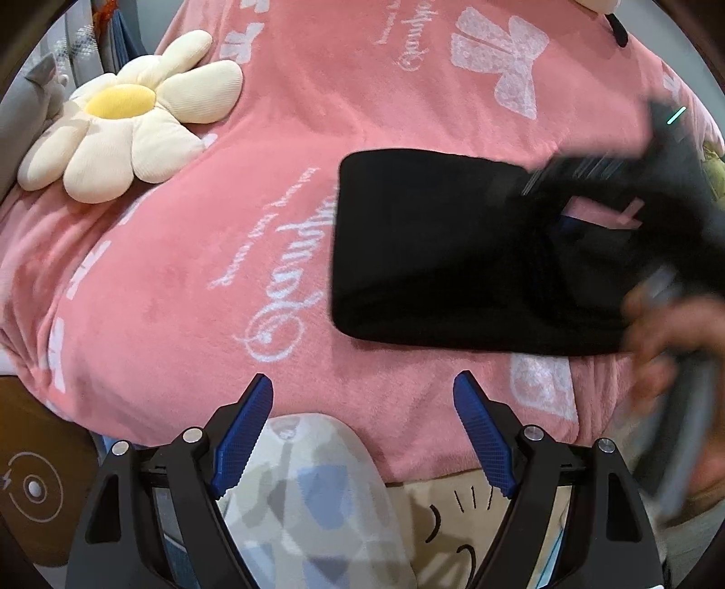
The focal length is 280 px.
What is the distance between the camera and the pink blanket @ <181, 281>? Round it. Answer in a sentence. The distance between the lens and the pink blanket @ <181, 281> is 23 centimetres.
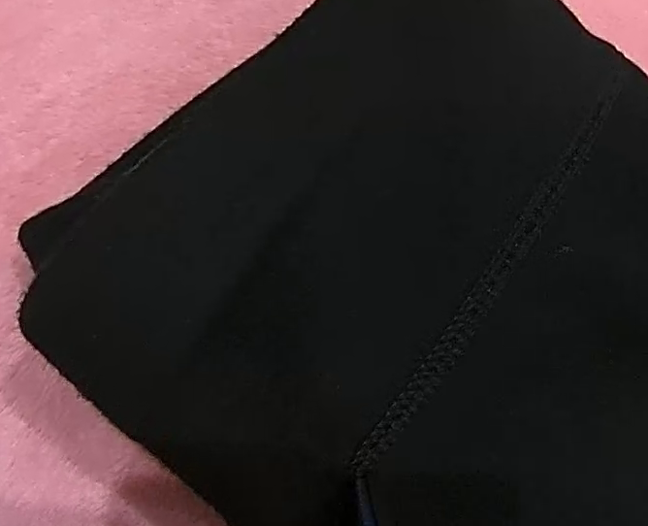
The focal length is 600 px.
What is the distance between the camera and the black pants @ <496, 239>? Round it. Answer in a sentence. The distance between the lens and the black pants @ <496, 239> is 14 centimetres.
